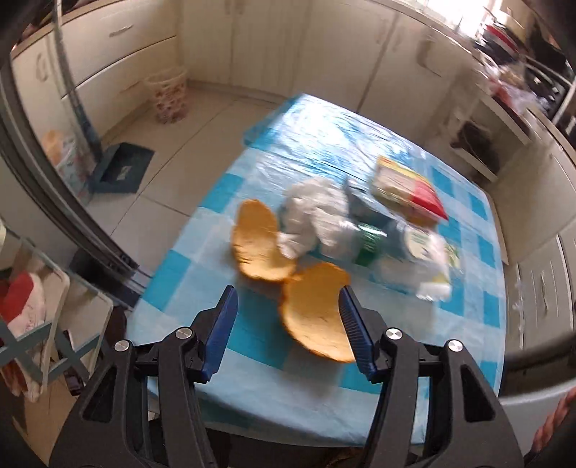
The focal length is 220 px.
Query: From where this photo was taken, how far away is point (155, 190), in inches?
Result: Around 27.9 inches.
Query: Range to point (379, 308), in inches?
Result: It's about 7.8 inches away.
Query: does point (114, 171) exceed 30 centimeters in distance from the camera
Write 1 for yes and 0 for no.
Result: 1
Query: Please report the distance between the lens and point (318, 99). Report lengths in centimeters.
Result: About 37.1 centimeters.
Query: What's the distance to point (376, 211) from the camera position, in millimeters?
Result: Point (376, 211) sits about 193 millimeters away.
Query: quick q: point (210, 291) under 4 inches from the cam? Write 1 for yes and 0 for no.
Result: 0
